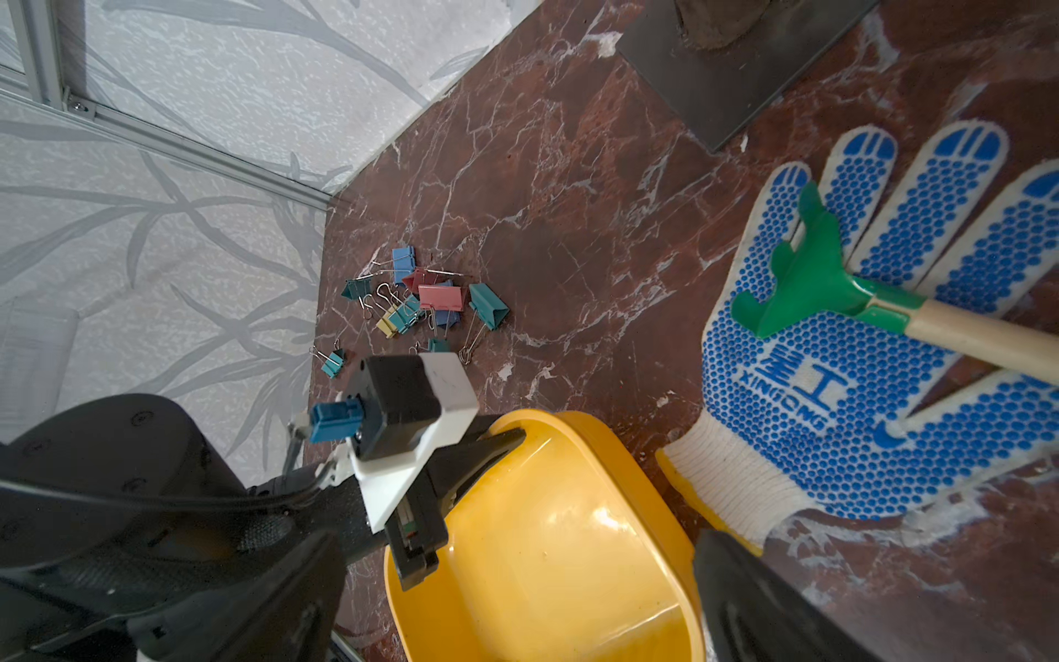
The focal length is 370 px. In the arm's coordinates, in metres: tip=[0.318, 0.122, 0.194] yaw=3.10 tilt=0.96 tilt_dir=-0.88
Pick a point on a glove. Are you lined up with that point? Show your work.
Glove: pixel (811, 433)
Going straight down, the gripper lands at: (726, 471)
Offset right in the picture ≈ 0.042 m
Offset up in the picture ≈ 0.023 m
Picture right, in the arm's axes = (cos(yaw), sin(yaw)) = (cos(3.10), sin(3.10)) = (-0.999, 0.042)
Picture up, in the arm's axes = (-sin(yaw), cos(yaw)) = (-0.042, -0.999)
Move = offset right · picture right + offset up · picture up = 0.042 · (-0.999, 0.042) + 0.023 · (-0.042, -0.999) = (-0.043, -0.021) m
New position = tip + move = (0.318, 0.122) + (-0.043, -0.021) = (0.275, 0.101) m
Length of the move = √((-0.043)² + (-0.021)²) = 0.048 m
Lined up (within 0.02 m)? 0.048 ≥ 0.02, so no
